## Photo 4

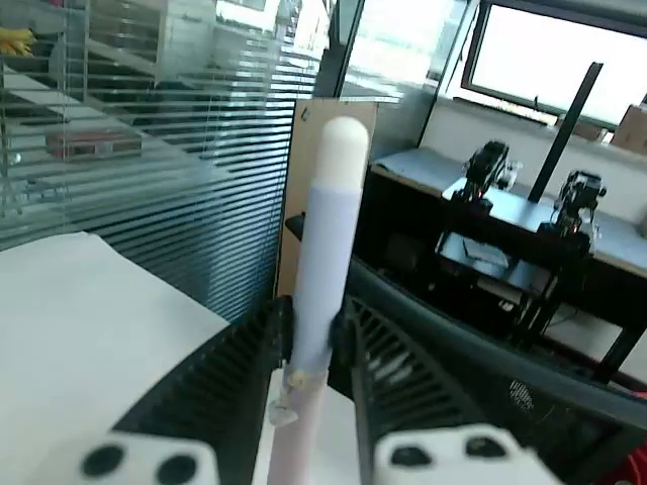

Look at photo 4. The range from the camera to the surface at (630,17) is 1.78 m.
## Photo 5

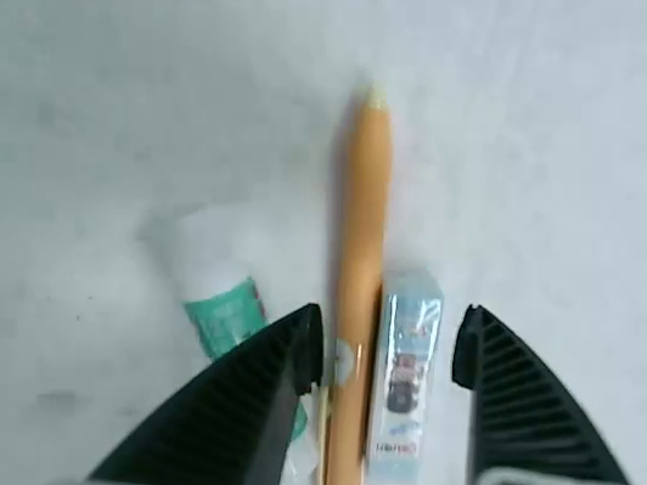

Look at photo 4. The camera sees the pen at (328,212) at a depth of 0.12 m.
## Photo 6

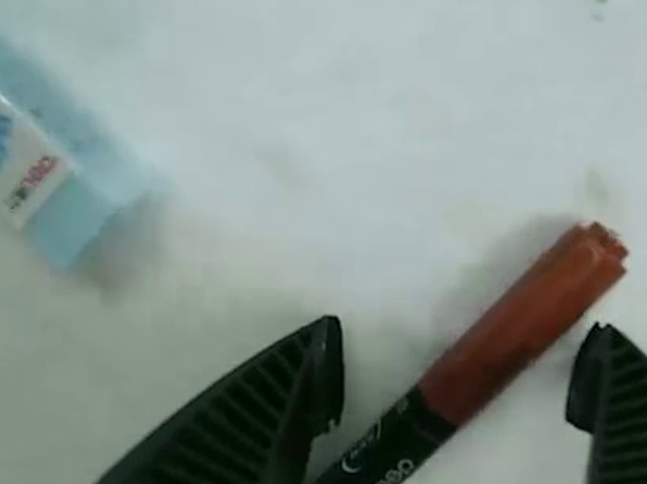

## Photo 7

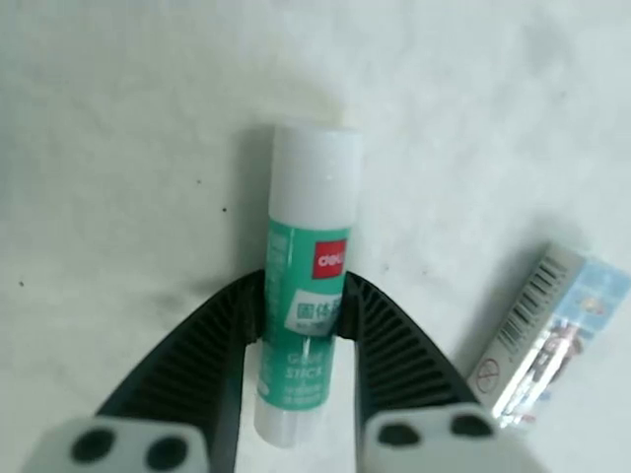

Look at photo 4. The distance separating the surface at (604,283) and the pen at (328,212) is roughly 1.92 m.
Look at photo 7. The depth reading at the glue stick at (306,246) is 0.11 m.
